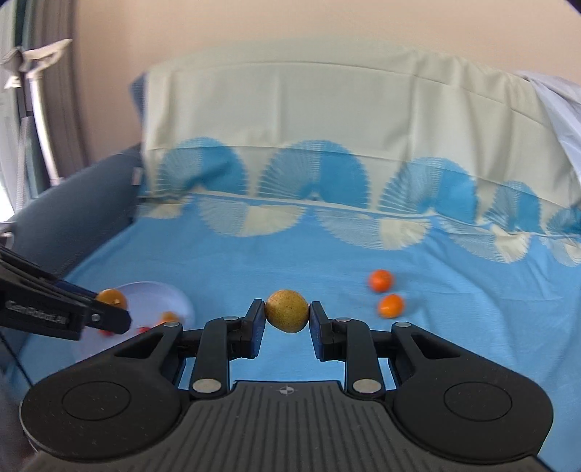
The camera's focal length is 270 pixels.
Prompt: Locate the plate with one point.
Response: [170, 292]

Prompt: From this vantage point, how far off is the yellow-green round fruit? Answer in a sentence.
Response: The camera is 128 millimeters from the yellow-green round fruit.

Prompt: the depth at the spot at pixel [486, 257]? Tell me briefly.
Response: Somewhere near 458 millimeters.

